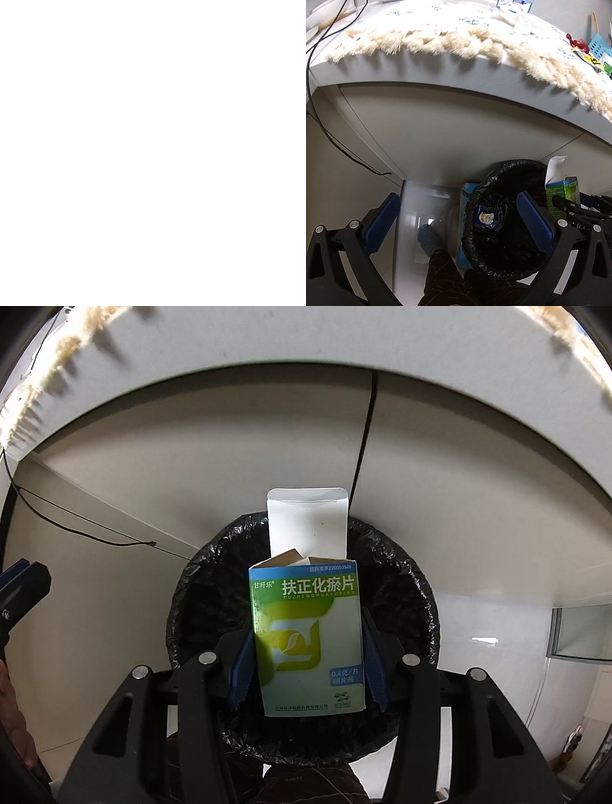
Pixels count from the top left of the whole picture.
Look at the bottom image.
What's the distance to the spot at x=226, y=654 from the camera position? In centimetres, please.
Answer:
7.8 centimetres
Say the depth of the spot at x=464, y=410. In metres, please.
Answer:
0.074 metres
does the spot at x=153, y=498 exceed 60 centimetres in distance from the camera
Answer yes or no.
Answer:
No
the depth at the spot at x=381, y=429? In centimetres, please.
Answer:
10.7 centimetres
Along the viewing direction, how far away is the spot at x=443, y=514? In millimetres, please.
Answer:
178 millimetres
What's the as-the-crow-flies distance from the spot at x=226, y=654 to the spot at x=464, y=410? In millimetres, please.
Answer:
142 millimetres
